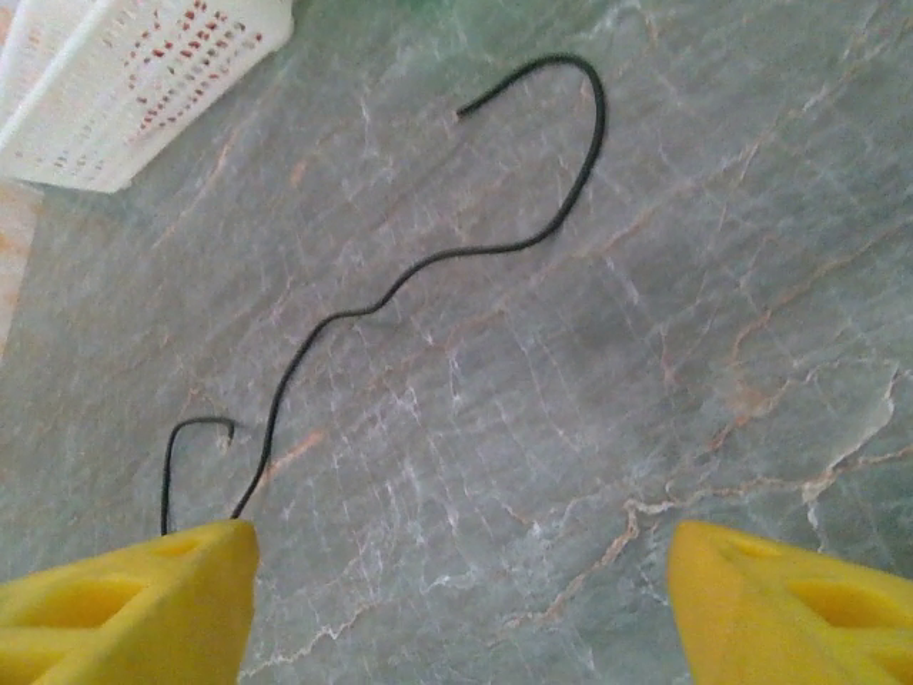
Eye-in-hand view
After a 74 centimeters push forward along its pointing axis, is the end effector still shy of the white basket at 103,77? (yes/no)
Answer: No.
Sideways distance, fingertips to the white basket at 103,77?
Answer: Left: 24.7 centimeters.
